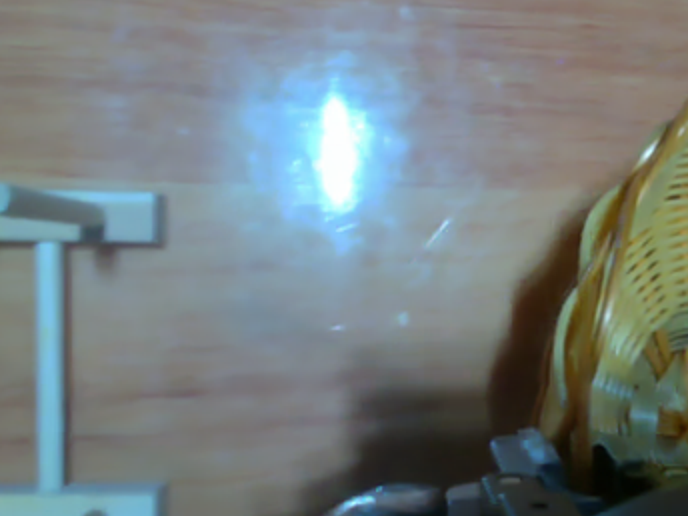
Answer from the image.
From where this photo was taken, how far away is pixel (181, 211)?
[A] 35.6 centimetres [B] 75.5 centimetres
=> [A]
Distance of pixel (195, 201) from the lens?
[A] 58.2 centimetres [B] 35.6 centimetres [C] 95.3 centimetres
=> [B]
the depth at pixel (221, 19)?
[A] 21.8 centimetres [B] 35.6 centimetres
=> [B]
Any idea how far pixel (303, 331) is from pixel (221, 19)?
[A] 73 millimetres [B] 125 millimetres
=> [B]
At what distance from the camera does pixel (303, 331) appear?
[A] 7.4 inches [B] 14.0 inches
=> [B]
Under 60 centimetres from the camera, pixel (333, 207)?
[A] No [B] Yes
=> [B]
